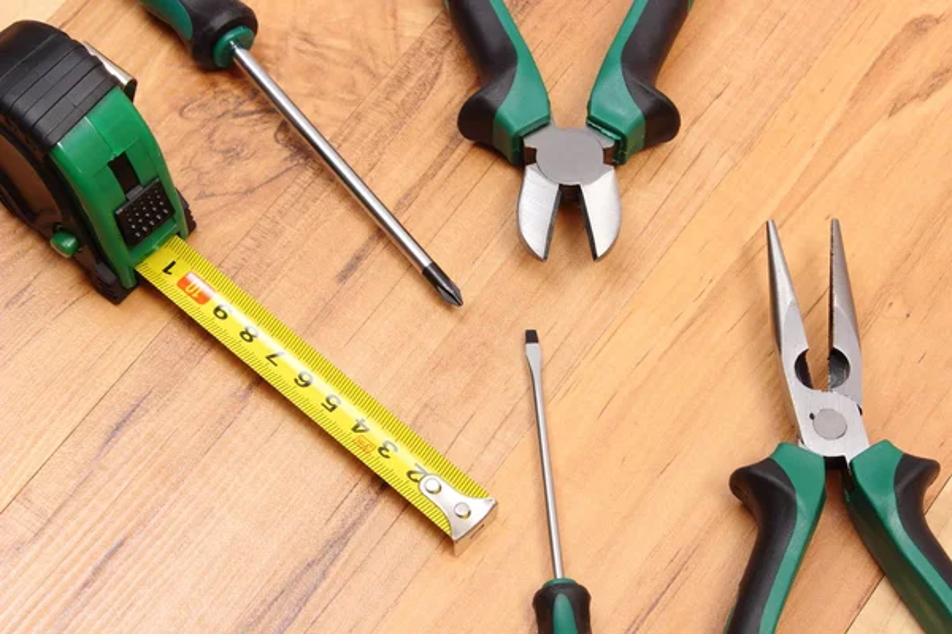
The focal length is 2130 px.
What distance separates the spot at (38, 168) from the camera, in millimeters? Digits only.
545
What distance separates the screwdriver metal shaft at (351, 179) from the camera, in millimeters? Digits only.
585
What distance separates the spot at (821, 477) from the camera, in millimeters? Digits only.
539
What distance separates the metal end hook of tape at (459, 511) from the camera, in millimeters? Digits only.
553
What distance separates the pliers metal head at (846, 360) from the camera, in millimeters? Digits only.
555
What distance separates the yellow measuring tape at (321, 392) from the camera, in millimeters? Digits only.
566
